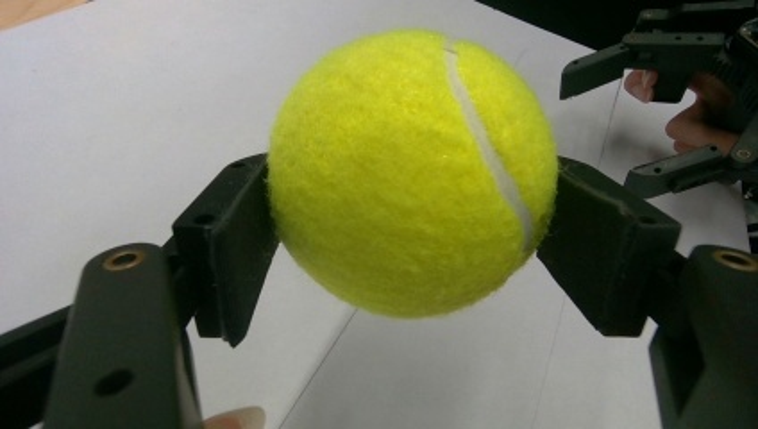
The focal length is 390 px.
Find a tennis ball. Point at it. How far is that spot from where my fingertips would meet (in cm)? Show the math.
Where the fingertips would meet: pixel (396, 197), depth ≈ 10.8 cm
Tennis ball: pixel (413, 159), depth ≈ 6.9 cm
Ahead = object depth - fingertip depth = 6.9 - 10.8 = -3.9 cm
Right of the fingertips ≈ 0.1 cm
Down from the fingertips ≈ -0.5 cm
Distance = √(ahead² + right² + down²) = √((-3.9)² + 0.1² + (-0.5)²) = 3.9 cm
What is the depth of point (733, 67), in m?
0.220
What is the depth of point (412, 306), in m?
0.082
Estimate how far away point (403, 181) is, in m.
0.069
